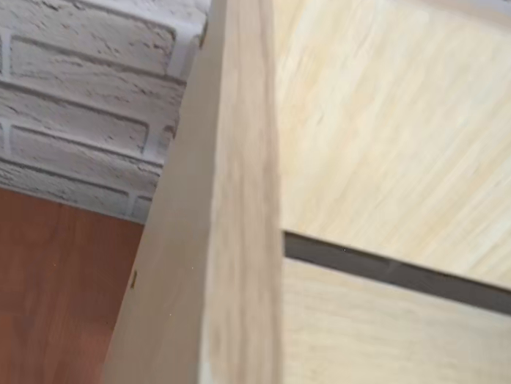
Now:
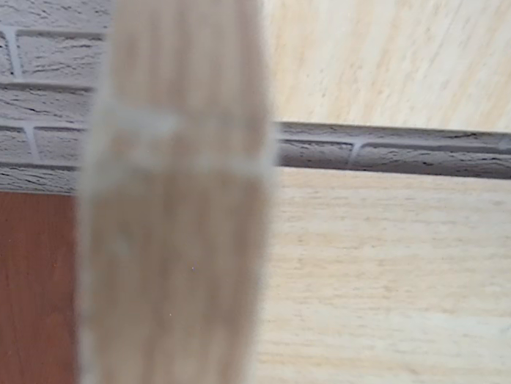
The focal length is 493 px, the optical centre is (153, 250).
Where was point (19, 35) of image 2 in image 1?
[14, 39]
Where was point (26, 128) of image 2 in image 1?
[3, 124]
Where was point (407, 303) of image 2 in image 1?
out of view
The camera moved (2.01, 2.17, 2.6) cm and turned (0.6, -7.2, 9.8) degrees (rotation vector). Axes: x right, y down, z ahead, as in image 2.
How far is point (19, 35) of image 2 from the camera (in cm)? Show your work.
In image 1: (14, 39)
Lens distortion: small, but non-square pixels can throw off triangulation
Estimated depth ~ 41.6 cm
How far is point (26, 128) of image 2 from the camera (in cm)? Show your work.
In image 1: (3, 124)
Lens distortion: small, but non-square pixels can throw off triangulation
Estimated depth ~ 48.6 cm
